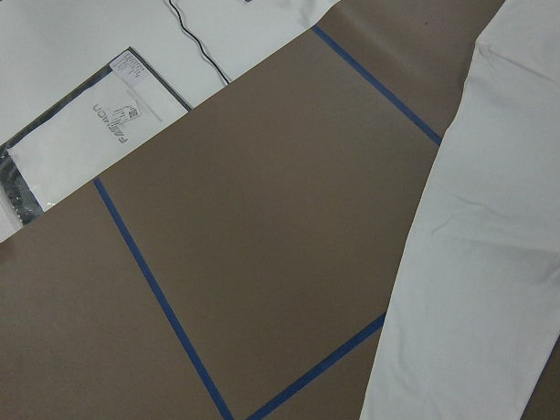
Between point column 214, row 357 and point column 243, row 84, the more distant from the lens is point column 243, row 84.
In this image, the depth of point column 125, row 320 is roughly 0.53 m.
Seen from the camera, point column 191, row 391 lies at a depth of 0.48 m.
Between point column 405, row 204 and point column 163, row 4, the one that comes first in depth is point column 405, row 204.
